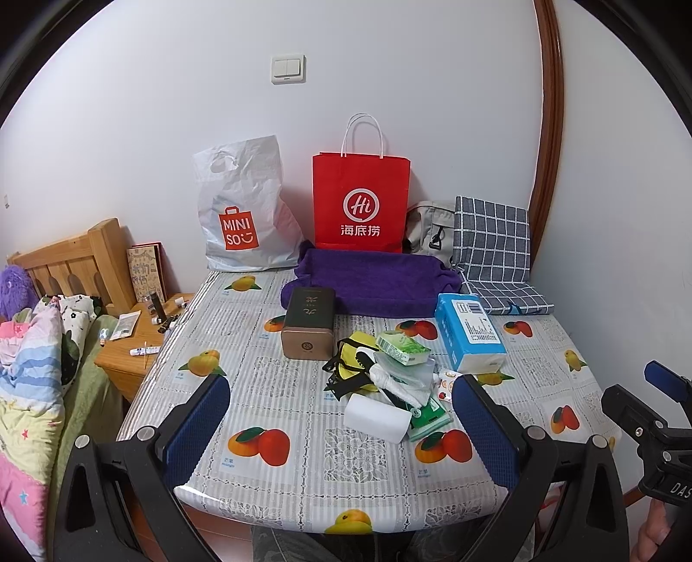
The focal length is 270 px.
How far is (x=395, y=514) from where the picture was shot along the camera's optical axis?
0.232 meters

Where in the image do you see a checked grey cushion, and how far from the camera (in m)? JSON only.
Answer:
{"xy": [493, 247], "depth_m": 0.604}

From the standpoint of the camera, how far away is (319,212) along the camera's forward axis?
62.1 centimetres

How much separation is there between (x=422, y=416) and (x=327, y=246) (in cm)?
47.9

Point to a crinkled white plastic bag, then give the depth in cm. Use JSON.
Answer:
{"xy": [242, 208], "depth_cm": 51.2}

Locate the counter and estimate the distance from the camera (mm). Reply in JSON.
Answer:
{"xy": [303, 458], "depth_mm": 290}

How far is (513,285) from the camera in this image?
24.62 inches

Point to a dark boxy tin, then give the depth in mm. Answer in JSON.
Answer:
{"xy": [308, 322], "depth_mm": 409}

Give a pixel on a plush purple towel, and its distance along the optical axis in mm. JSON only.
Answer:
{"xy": [372, 281], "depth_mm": 618}

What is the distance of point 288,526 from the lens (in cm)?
21.8

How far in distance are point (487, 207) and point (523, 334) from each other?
33.0 centimetres

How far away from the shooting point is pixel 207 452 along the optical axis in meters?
0.278

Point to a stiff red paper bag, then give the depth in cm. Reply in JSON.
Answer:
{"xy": [361, 203], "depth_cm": 60.3}

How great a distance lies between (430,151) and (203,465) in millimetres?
848

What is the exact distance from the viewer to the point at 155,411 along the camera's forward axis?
1.019ft

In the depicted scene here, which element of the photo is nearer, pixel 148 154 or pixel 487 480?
pixel 487 480

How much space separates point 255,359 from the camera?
1.387 feet

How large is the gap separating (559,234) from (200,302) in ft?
3.388

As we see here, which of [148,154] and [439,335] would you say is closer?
[439,335]

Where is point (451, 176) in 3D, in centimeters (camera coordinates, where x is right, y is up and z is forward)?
(32.0, 36.3, 67.2)

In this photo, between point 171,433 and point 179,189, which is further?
point 179,189

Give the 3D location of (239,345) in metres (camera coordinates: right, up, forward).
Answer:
(-0.182, -0.080, 0.444)

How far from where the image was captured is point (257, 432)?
1.035ft
